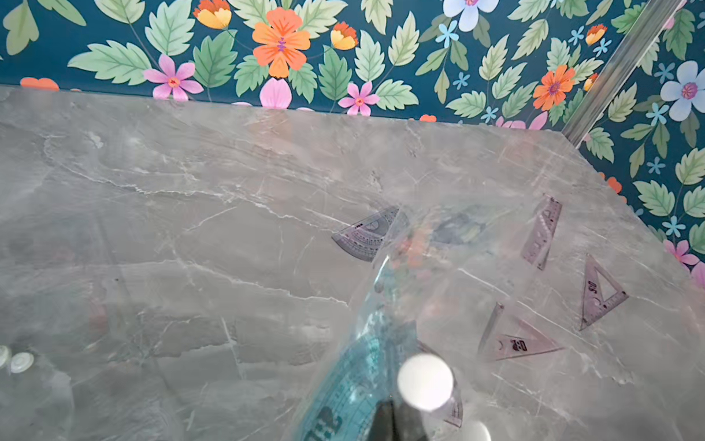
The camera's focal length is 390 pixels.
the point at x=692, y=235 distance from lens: 56.8 cm
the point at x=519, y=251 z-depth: 46.0 cm
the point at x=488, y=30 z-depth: 55.5 cm
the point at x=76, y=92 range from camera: 46.3 cm
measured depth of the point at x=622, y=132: 66.4 cm
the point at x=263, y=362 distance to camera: 31.1 cm
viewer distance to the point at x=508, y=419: 32.0 cm
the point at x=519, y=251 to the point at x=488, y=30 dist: 32.2 cm
